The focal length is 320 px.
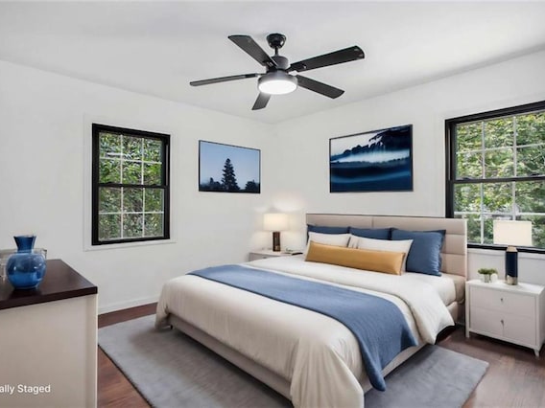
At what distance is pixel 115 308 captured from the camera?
3.80 metres

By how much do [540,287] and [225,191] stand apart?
12.5ft

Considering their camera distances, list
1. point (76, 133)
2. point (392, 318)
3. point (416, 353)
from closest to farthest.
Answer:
1. point (392, 318)
2. point (416, 353)
3. point (76, 133)

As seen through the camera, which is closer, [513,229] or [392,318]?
[392,318]

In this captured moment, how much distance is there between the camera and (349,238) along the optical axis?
3915 millimetres

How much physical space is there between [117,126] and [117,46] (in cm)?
121

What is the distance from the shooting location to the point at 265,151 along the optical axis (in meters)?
5.51

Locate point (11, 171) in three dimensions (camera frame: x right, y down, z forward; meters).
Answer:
(-2.53, -0.31, 3.13)

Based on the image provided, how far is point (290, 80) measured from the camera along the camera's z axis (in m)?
2.52

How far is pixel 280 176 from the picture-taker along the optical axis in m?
5.54

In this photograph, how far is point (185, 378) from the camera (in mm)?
2346

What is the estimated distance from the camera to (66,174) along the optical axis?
3453mm

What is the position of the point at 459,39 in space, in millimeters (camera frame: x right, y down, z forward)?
(1569, -1384, 2744)

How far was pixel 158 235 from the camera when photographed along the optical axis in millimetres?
4295

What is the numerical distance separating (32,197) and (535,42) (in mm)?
4892

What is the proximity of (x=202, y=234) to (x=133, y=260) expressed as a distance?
1015 mm

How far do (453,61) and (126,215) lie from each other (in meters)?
3.97

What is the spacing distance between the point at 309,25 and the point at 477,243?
2.79 meters

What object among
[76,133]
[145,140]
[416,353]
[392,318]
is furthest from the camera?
[145,140]

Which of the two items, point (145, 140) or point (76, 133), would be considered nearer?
point (76, 133)

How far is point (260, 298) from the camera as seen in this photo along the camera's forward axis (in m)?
2.47

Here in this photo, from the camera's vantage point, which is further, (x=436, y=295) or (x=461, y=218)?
(x=461, y=218)

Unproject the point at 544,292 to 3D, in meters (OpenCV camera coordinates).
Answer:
(2.42, 0.79, 2.91)
